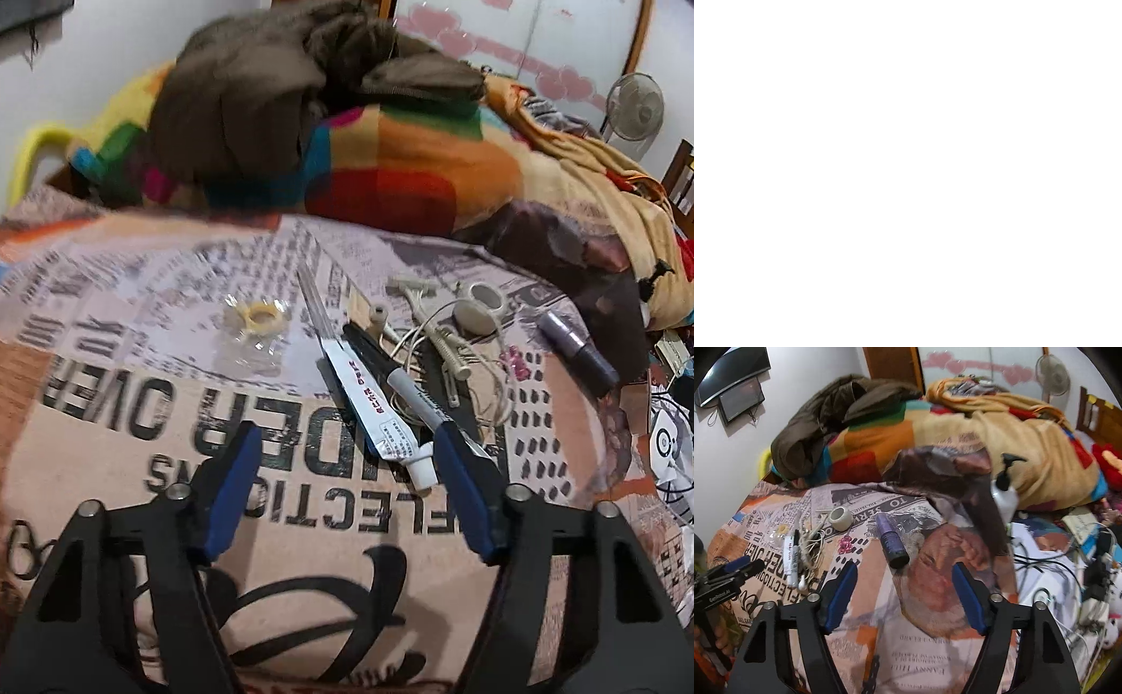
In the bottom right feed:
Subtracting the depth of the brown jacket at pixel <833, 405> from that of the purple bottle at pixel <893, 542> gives -16.8 cm.
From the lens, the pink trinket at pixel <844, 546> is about 23.5 cm away.
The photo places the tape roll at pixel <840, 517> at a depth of 24.1 cm.
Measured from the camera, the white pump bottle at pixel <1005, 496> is 21.4 cm away.
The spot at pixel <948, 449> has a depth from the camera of 28.9 cm.
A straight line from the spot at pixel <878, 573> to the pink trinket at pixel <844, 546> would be 7.2 cm long.
